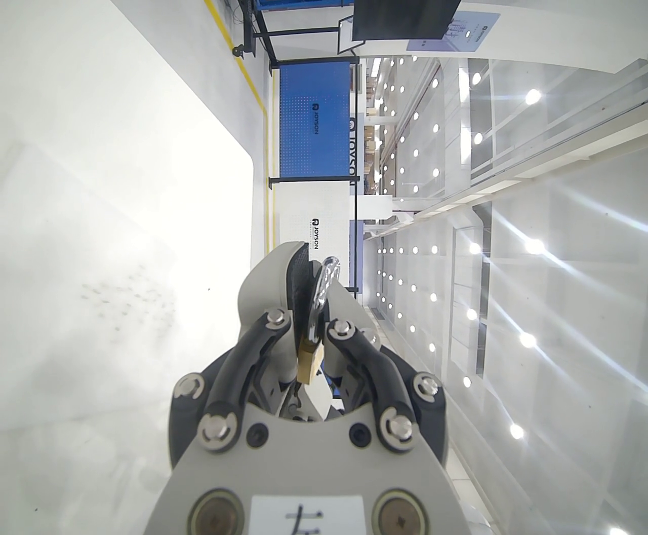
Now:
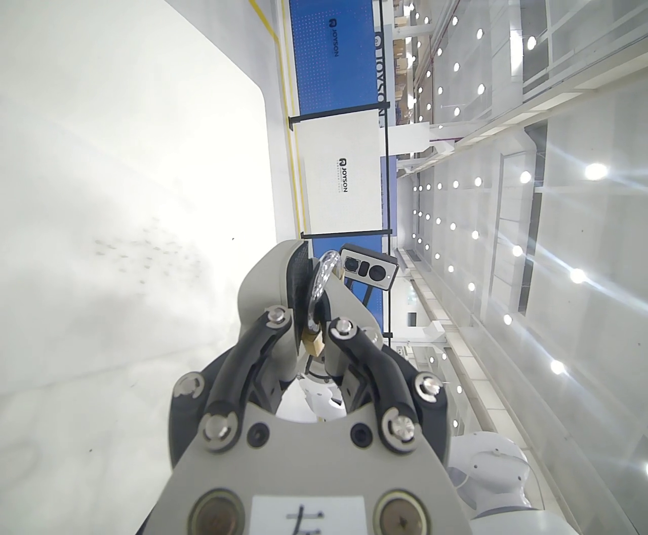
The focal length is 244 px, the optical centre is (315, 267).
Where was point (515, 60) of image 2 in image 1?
[464, 151]
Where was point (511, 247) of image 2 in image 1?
[466, 310]
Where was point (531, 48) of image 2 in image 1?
[478, 143]
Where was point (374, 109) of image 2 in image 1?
[346, 180]
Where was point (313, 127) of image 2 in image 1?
[291, 189]
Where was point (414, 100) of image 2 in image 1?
[380, 176]
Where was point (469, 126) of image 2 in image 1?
[425, 202]
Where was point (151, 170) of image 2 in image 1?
[147, 222]
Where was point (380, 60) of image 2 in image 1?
[353, 140]
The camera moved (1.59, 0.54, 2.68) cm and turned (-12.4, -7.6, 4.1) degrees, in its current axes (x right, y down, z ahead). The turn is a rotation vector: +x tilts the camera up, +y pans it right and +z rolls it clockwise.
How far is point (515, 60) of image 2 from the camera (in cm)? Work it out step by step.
Match in image 1: (464, 151)
Lens distortion: too large to triangulate
Estimated depth ~ 368.3 cm
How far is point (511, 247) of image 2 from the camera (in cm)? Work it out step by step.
Match in image 1: (466, 310)
Lens distortion: too large to triangulate
Estimated depth ~ 469.2 cm
